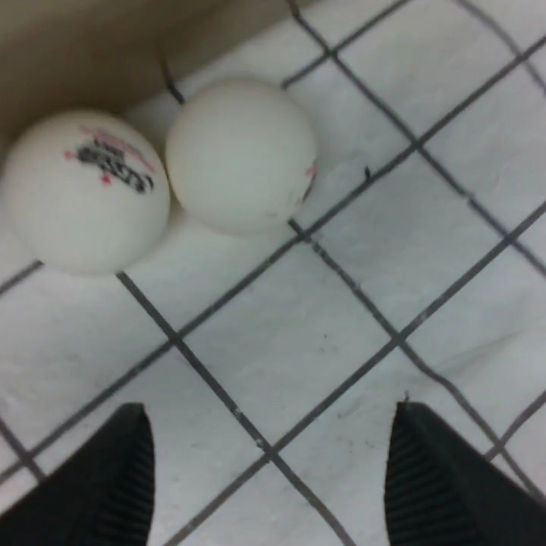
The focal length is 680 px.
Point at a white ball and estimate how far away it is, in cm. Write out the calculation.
Position in the image: (88, 194)
Edge pixels: (38, 123), (135, 259)
Size in the image = √((135 − 38)² + (259 − 123)²) = 167 px
True size ≈ 3.8 cm
Depth = focal length × true size ÷ size in the image = 680 × 3.8 ÷ 167 = 15.5 cm
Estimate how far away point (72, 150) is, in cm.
15.2
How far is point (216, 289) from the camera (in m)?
0.190
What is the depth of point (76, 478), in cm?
8.8
